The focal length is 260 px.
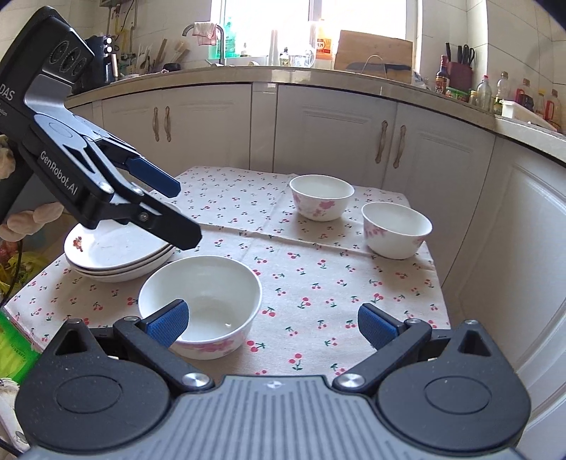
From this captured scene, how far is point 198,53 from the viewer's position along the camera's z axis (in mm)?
1100

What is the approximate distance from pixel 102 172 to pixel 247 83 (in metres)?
0.791

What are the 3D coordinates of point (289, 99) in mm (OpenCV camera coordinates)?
(44, -446, 735)

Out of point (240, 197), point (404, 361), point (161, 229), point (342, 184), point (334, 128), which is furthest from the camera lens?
point (334, 128)

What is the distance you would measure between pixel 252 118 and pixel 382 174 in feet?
1.518

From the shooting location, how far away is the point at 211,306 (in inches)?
10.35

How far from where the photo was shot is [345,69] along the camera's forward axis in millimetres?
937

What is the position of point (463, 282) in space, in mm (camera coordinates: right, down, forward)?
(678, 143, 767)

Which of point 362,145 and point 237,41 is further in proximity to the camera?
point 237,41

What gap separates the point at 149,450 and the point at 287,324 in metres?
0.228

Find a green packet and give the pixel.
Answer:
(13,354)

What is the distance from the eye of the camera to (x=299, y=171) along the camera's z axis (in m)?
0.857

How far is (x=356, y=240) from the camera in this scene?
38.7 centimetres

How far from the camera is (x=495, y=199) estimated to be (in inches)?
24.03

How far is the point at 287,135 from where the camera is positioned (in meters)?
0.802

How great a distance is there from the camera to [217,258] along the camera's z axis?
26.0 centimetres

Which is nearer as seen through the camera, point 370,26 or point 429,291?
point 429,291

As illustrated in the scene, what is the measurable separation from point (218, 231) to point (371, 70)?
1010mm
